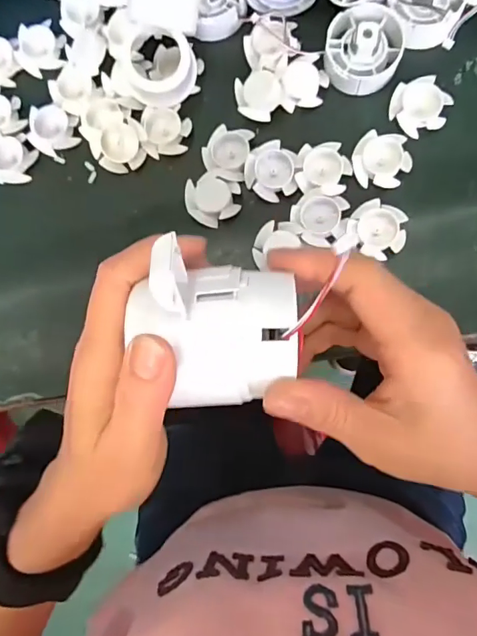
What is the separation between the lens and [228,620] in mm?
210

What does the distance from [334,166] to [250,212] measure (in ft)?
0.228

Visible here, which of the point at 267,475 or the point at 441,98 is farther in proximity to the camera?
the point at 267,475

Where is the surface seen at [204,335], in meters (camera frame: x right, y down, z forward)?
(-0.013, 0.007, 0.178)

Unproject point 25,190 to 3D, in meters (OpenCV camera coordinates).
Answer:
(-0.170, -0.102, 0.371)

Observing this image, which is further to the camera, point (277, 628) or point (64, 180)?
point (64, 180)

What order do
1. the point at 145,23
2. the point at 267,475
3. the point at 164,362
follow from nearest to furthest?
1. the point at 164,362
2. the point at 145,23
3. the point at 267,475

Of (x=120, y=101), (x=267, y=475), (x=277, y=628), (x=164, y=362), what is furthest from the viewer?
(x=267, y=475)

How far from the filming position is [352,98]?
348 millimetres

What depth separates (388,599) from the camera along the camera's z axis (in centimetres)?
21.7

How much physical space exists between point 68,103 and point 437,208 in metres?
0.290

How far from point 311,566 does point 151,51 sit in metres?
0.370

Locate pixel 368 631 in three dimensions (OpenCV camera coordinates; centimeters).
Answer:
(5.8, 13.9, 20.6)

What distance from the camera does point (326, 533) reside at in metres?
0.297

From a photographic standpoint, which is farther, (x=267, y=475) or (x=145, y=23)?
(x=267, y=475)

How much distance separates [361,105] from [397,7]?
7.0 cm

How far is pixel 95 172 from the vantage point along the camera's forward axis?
1.201 ft

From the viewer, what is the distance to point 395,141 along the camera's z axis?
330 mm

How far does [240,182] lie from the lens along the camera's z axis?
0.348 metres

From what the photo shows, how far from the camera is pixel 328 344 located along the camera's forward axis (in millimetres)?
236

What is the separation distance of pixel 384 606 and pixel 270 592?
53mm

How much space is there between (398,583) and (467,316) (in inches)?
7.26

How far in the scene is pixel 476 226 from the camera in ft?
1.079
